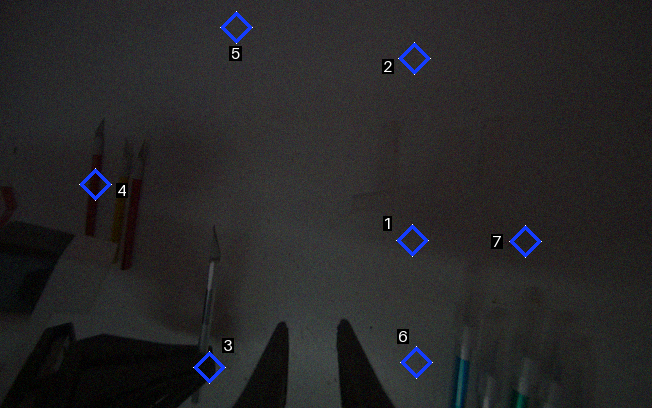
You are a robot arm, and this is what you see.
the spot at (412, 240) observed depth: 16.4 centimeters
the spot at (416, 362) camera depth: 15.9 centimeters
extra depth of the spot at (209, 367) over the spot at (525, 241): 4.1 centimeters
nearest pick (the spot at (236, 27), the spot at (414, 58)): the spot at (414, 58)
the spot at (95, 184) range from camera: 27.4 centimeters
